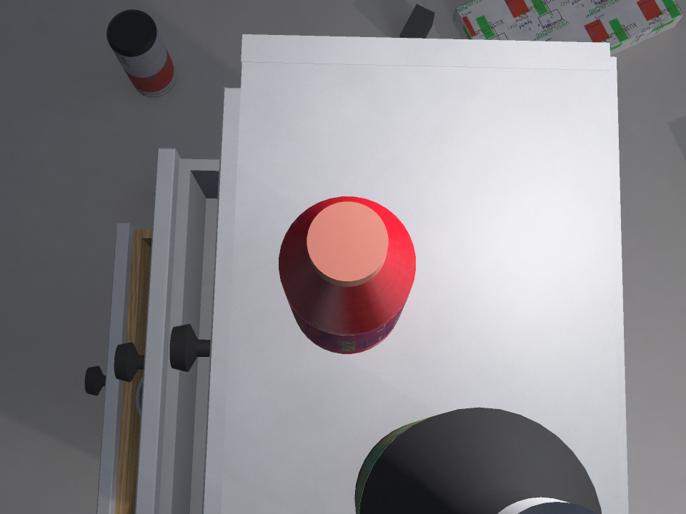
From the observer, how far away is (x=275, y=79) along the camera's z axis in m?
0.54

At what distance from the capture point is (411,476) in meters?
0.29

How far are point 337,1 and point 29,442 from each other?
623 mm

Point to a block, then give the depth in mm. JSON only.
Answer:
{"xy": [418, 23], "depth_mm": 1155}

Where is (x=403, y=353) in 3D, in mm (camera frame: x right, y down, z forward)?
(31, 49, 508)

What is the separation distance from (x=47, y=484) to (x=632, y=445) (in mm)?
645

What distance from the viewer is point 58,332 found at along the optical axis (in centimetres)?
112.7

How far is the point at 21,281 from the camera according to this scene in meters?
1.14

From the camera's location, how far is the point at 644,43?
3.901 ft

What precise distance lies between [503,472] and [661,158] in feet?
3.17

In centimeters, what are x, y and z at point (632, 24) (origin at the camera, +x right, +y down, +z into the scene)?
(33.5, -26.9, 115.5)

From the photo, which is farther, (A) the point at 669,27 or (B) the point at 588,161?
(A) the point at 669,27

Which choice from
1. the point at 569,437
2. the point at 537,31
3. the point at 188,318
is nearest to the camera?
the point at 569,437

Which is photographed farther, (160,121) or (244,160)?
(160,121)

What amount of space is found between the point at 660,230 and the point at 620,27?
0.24m

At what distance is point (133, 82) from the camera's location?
3.742 ft

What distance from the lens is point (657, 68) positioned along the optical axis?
1183mm

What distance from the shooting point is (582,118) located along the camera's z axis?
53.1 cm
